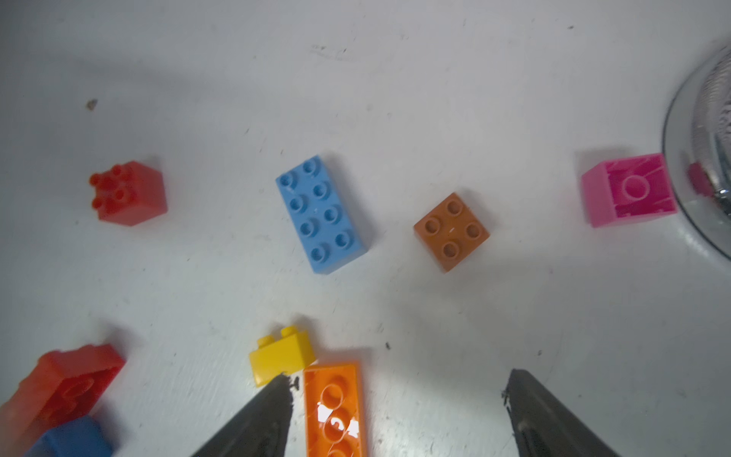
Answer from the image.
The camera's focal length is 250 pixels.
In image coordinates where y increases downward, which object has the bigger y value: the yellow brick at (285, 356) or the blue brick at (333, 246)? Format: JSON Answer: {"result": "the yellow brick"}
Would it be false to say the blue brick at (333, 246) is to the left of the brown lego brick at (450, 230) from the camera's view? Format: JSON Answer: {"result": "no"}
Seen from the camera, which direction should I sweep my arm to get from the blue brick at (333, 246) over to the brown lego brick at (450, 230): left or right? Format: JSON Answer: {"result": "right"}
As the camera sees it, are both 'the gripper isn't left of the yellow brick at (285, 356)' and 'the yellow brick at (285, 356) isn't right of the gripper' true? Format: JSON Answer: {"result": "yes"}
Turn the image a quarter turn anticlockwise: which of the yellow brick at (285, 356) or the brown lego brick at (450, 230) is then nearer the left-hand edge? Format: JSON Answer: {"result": "the brown lego brick"}
